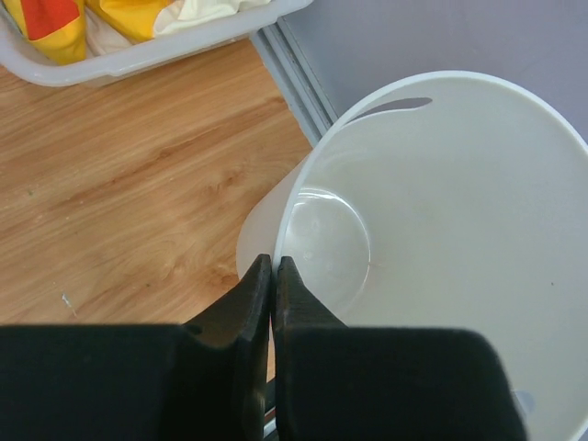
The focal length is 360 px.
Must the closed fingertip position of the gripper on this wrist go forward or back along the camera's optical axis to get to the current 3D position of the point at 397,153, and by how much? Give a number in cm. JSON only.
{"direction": "forward", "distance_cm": 5.9}

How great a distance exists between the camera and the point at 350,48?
377 millimetres

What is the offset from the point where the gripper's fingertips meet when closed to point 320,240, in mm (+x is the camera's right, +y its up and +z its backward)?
(27, 3, -112)

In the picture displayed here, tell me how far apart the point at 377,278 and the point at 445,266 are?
50 mm

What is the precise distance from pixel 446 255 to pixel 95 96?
0.346 meters

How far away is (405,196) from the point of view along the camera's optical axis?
232mm

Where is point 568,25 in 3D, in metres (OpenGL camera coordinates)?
(0.167, 0.116, -0.214)

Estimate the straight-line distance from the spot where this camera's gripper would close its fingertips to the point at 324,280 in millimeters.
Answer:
119

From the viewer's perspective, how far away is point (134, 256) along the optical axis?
345mm

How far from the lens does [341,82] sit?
419 mm

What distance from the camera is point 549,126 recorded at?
152mm

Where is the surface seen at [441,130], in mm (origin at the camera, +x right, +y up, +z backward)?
(76, 45, -180)

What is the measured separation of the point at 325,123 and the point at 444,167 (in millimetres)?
247

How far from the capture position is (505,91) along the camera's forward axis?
14.4cm

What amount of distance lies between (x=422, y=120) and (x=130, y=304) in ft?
0.995

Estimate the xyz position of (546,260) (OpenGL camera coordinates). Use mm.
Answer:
(134, -22, -186)

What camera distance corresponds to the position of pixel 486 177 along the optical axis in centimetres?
19.2

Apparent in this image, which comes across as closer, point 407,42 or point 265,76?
point 407,42

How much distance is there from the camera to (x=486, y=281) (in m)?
0.209

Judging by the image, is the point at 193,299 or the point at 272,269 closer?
the point at 272,269

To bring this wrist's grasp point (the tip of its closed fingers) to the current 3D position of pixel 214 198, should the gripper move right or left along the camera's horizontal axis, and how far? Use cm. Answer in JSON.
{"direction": "left", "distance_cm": 7.4}

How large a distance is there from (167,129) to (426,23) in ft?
0.846

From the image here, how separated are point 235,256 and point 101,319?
13.8cm

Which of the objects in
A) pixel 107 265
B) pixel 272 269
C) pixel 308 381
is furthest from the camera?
pixel 107 265

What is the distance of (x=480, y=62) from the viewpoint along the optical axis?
0.881ft

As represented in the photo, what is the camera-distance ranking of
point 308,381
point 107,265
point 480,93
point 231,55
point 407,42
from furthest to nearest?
1. point 231,55
2. point 107,265
3. point 407,42
4. point 480,93
5. point 308,381

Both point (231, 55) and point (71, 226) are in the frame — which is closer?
point (71, 226)
